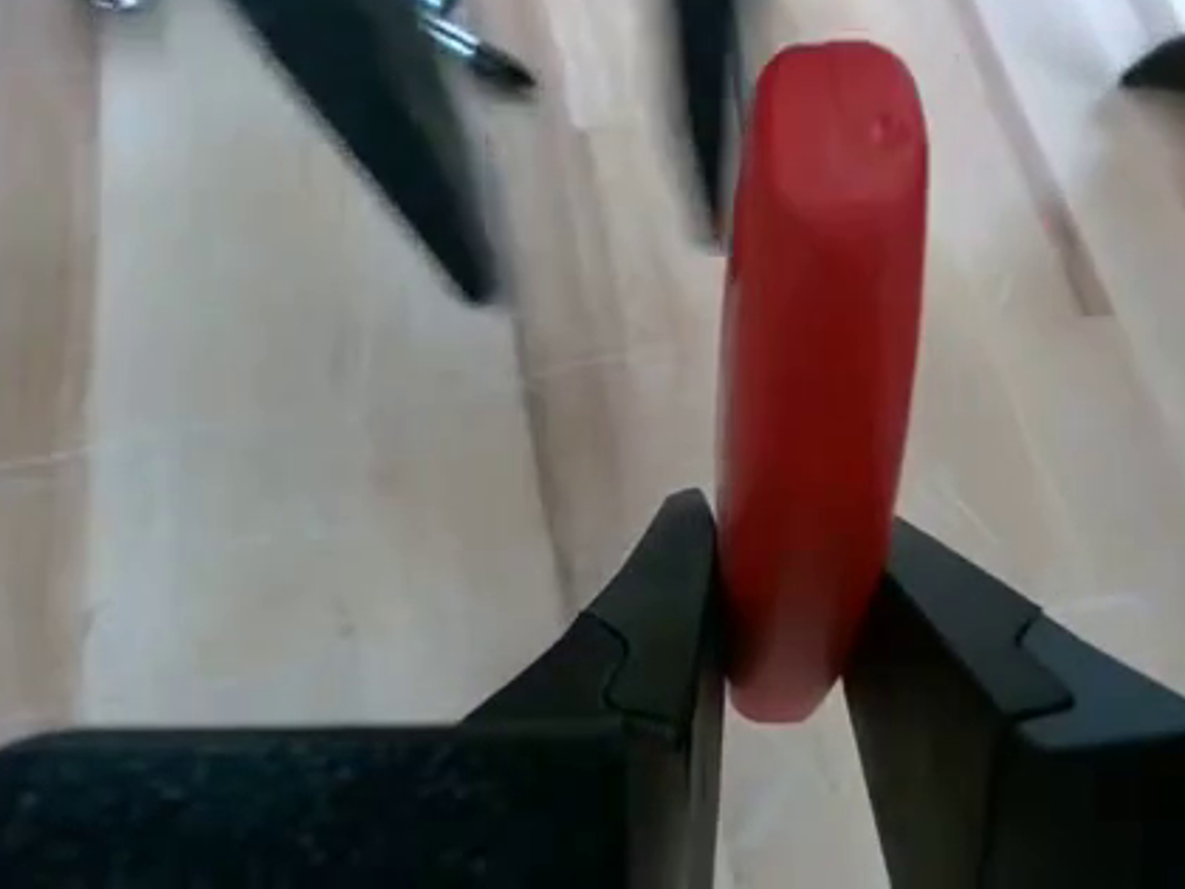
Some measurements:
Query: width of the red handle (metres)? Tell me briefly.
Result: Somewhere near 0.014 meters.
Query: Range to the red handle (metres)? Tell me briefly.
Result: Maybe 0.060 meters.
